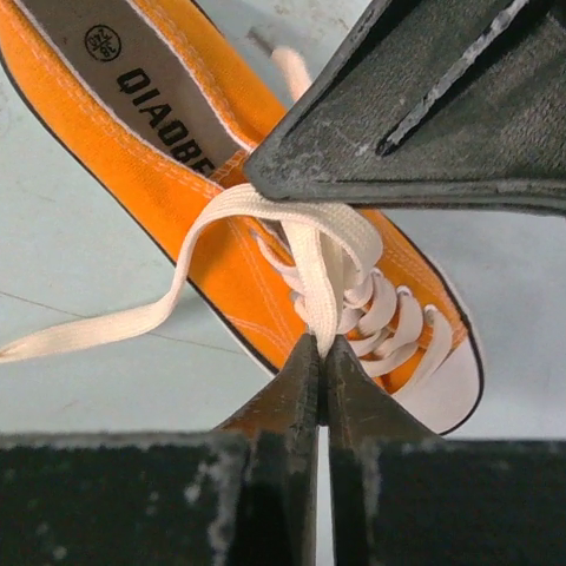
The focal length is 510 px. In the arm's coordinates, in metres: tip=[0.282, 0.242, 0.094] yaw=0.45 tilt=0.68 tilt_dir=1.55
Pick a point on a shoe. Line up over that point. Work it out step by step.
Shoe: pixel (133, 81)
Spot straight below the gripper: (283, 301)
Offset right in the image ≈ -0.044 m
Offset up in the image ≈ 0.078 m
Image right, in the arm's axes = (cos(yaw), sin(yaw)) = (cos(0.45), sin(0.45)) = (0.900, 0.435)
Image up, in the arm's axes = (-sin(yaw), cos(yaw)) = (-0.435, 0.900)
Move = offset right × image right + offset up × image up = -0.044 × (0.900, 0.435) + 0.078 × (-0.435, 0.900) = (-0.074, 0.051) m
Target = tip + move = (0.282, 0.242) + (-0.074, 0.051) = (0.208, 0.293) m
Length of the move = √((-0.074)² + 0.051²) = 0.090 m
Lined up already (within 0.02 m)? 0.090 ≥ 0.02, so no
